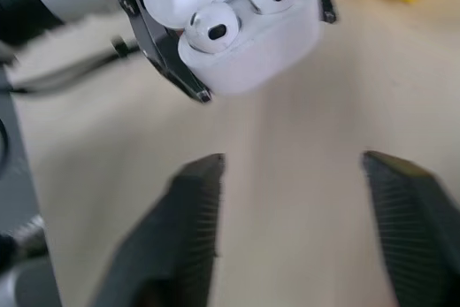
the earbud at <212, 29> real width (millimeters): 18
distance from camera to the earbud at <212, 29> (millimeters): 118
